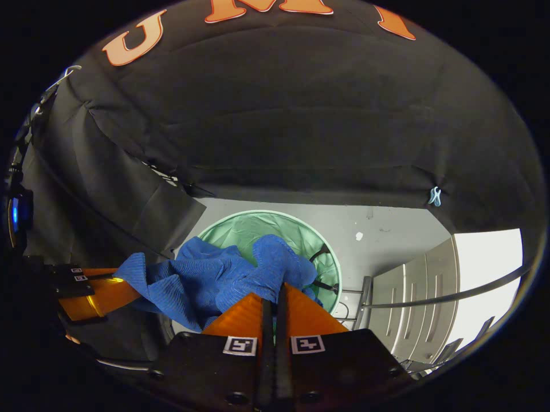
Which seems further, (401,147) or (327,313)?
(401,147)

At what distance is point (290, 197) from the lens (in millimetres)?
1027

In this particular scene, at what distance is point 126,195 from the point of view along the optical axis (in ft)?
2.249

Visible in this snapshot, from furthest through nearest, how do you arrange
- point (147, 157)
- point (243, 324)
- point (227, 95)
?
point (147, 157)
point (227, 95)
point (243, 324)

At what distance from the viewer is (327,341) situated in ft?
0.200

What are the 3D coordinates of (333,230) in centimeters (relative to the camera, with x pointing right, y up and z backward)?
(32.3, -15.4, -96.6)

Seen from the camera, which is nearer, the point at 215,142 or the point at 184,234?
the point at 215,142

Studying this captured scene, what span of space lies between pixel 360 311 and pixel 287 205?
0.765 meters

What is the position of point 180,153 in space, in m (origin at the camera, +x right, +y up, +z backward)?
(-0.429, 0.279, -0.733)

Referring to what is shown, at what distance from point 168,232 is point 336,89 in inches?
44.23

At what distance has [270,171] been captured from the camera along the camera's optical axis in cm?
84.4

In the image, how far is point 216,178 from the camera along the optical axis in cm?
90.4

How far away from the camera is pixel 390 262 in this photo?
79.8cm

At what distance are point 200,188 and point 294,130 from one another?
0.654m

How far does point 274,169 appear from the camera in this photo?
827mm

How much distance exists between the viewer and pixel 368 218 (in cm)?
97.1

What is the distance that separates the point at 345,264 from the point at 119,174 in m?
1.205

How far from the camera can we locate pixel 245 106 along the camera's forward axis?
0.532 metres

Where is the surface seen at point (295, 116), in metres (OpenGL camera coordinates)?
(0.072, 0.353, -0.568)

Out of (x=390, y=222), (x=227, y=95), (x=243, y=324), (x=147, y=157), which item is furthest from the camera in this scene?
(x=390, y=222)

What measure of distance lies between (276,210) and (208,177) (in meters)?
0.438

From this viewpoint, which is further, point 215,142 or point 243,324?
point 215,142

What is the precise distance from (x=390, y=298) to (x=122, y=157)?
4.076ft
